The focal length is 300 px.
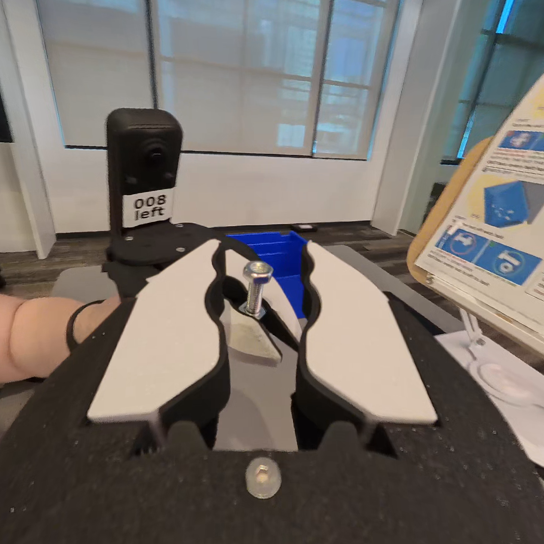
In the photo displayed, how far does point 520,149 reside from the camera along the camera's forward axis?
15.59 inches

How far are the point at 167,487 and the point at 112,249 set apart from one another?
186mm

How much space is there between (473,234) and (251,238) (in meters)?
0.413

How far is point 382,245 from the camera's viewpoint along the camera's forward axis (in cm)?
316.4

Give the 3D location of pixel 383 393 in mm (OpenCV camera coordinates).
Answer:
(24, 27, 67)

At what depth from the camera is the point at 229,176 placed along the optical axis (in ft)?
9.538

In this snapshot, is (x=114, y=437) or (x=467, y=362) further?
(x=467, y=362)

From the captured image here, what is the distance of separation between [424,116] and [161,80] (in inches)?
96.74

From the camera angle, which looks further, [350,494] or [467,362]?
[467,362]

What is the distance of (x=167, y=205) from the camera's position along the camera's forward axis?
23.1 centimetres

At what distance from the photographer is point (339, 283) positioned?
3.97 inches

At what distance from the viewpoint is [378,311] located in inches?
3.54

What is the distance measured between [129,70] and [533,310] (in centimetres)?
294.6

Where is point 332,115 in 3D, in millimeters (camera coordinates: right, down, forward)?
(616, -1624, 3109)

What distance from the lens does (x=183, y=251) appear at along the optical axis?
20.5cm

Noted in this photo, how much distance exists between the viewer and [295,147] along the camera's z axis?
3.109 m

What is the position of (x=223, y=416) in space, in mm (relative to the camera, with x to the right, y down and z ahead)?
(-61, 178, 376)

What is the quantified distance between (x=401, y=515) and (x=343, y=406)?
0.021 meters

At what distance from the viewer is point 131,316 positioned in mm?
84
